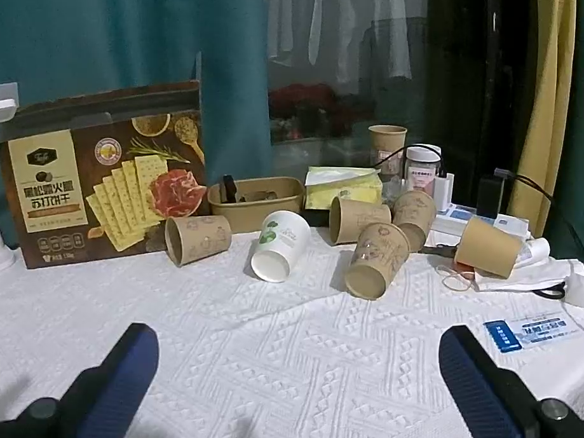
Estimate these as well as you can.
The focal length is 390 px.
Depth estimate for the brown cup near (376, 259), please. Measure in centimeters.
Its depth is about 47.2 cm.
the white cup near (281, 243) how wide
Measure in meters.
I'd put it at 0.063 m.
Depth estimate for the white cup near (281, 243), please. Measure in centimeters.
Somewhere near 52.6 cm.
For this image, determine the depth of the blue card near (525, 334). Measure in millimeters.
About 393 mm.
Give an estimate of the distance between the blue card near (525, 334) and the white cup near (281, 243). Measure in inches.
That's roughly 13.3 in.
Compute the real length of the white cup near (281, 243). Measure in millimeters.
I'd say 107 mm.
